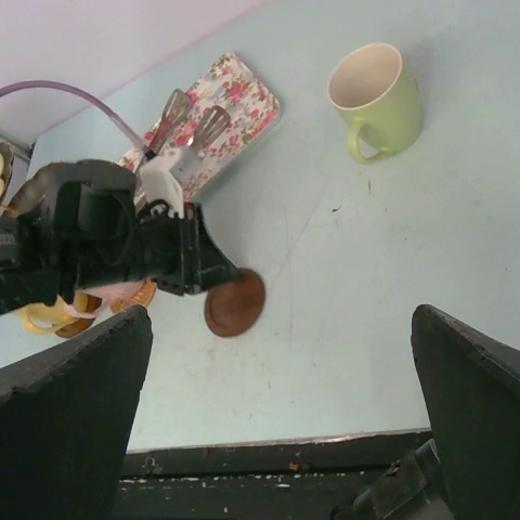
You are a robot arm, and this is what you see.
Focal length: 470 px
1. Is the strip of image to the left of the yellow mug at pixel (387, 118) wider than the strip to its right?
yes
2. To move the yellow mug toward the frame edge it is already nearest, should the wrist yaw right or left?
left
